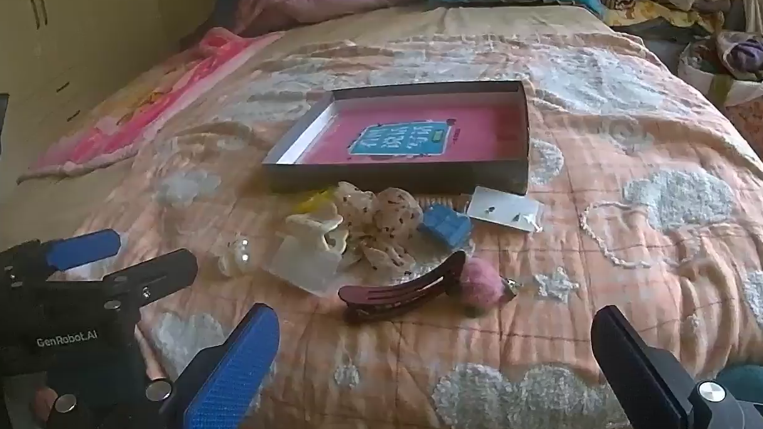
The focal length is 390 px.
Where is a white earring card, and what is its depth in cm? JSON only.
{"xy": [505, 211], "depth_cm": 35.8}
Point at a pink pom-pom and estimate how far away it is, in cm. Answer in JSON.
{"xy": [486, 283], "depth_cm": 28.0}
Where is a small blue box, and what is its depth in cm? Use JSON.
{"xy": [446, 224], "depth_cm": 34.0}
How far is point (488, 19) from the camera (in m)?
1.081
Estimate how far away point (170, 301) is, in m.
0.320
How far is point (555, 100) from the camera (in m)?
0.551
